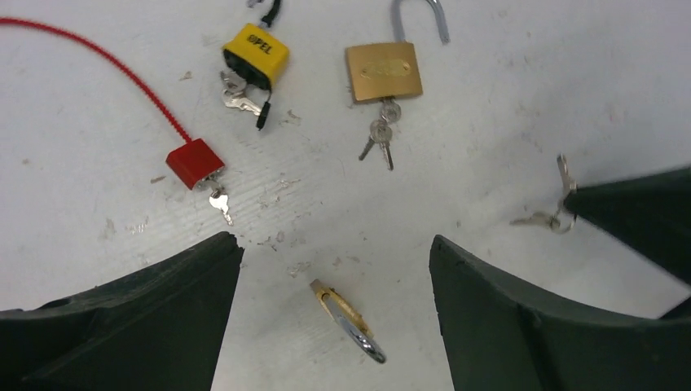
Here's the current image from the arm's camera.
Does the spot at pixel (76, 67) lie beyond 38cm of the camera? no
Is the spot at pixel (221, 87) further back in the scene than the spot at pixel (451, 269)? yes
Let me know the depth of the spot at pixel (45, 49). 28.2cm
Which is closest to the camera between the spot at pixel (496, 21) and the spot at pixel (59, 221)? the spot at pixel (59, 221)
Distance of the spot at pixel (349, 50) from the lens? 31.8cm
